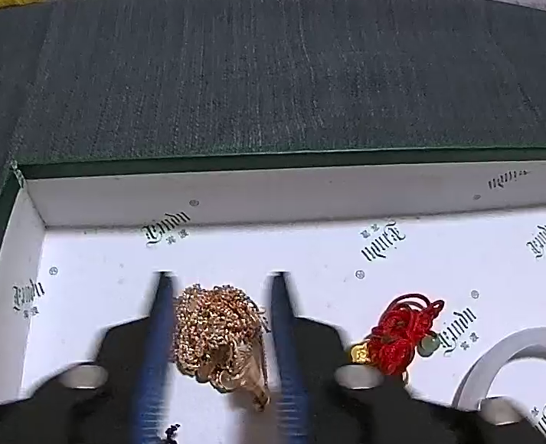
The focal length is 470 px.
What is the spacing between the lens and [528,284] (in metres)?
0.162

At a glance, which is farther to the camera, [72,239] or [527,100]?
[527,100]

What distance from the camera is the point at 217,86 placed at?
23.4 centimetres

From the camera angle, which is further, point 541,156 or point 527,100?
point 527,100

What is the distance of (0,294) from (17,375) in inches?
1.07

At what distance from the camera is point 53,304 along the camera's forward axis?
14.6cm

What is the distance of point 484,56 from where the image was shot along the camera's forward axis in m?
0.267

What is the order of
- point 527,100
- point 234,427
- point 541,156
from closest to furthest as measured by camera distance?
point 234,427
point 541,156
point 527,100

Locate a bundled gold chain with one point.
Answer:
(222, 344)

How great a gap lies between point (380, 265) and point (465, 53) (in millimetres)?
179

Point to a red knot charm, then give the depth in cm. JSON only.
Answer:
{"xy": [401, 332], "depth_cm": 14.2}

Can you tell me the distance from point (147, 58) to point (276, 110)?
8.1 cm

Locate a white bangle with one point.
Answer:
(541, 394)

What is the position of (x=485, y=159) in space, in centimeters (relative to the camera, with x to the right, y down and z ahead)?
(7.6, -2.1, 15.6)

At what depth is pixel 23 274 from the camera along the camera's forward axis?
0.462 ft

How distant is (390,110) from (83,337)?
17.9 cm

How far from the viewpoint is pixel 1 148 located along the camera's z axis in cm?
19.5

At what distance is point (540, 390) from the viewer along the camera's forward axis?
14.0cm

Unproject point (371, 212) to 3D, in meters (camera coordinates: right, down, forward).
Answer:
(0.036, -0.003, 0.171)

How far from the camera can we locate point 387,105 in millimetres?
234
